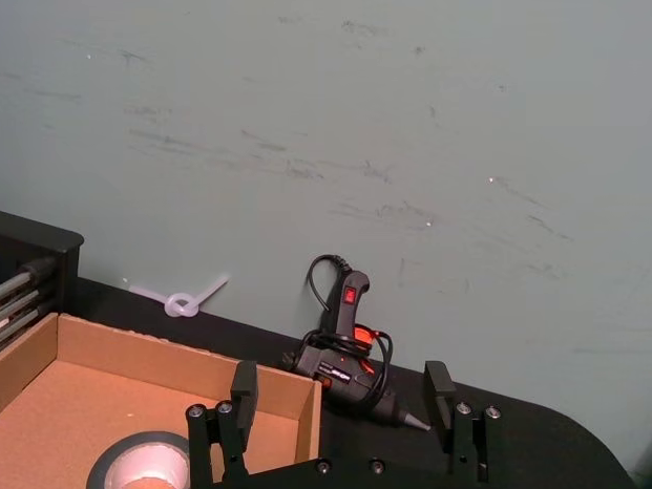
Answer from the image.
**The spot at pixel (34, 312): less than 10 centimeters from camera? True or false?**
false

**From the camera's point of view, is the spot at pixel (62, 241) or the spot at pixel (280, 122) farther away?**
spot at pixel (280, 122)

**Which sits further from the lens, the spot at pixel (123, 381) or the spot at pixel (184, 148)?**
spot at pixel (184, 148)

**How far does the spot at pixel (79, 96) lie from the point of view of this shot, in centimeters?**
34.9

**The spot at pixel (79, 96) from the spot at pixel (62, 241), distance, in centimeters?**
13.8

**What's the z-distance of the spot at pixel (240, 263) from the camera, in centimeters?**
38.7

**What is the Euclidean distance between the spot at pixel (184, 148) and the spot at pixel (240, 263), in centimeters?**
11.4

